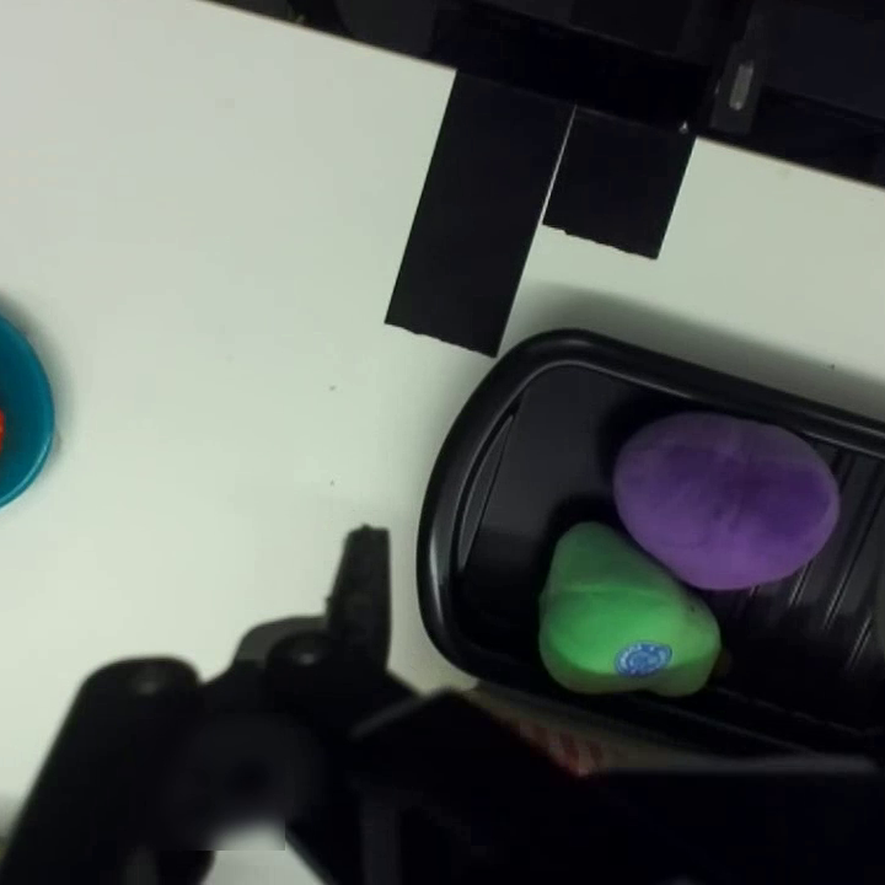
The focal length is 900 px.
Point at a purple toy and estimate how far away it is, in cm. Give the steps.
Pixel: (727, 489)
Edge pixels: (616, 501), (838, 501)
Size in pixels = 838 − 616 = 222 px
Real size ≈ 8.1 cm
Depth = focal length × real size / size in pixels = 900 × 8.1 / 222 = 32.8 cm
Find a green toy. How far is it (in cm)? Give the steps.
Pixel: (628, 631)
Edge pixels: (541, 606), (708, 611)
Size in pixels = √((708 − 541)² + (611 − 606)²) = 167 px
Real size ≈ 6.6 cm
Depth = focal length × real size / size in pixels = 900 × 6.6 / 167 = 35.6 cm
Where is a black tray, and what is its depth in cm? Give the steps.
Pixel: (809, 696)
Edge pixels: (681, 743), (788, 394)
Size in pixels = √((788 − 681)² + (743 − 394)²) = 365 px
Real size ≈ 15.3 cm
Depth = focal length × real size / size in pixels = 900 × 15.3 / 365 = 37.7 cm
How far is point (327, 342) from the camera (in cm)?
39.4
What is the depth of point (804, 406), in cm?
35.4
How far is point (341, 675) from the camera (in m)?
0.110
